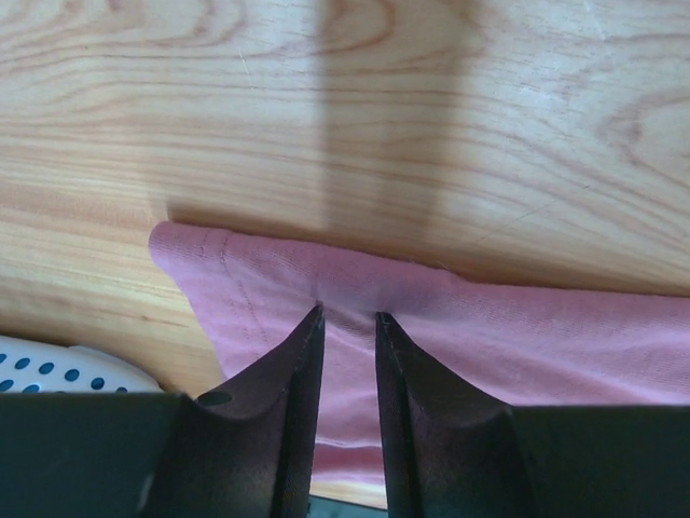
- closer one (pixel (223, 180), pixel (341, 72)): pixel (341, 72)
- further back: pixel (249, 83) or pixel (510, 359): pixel (510, 359)
- point-to-point distance pixel (249, 83)–pixel (646, 241): 10.6 cm
- depth reading for pixel (646, 241): 10.8 cm
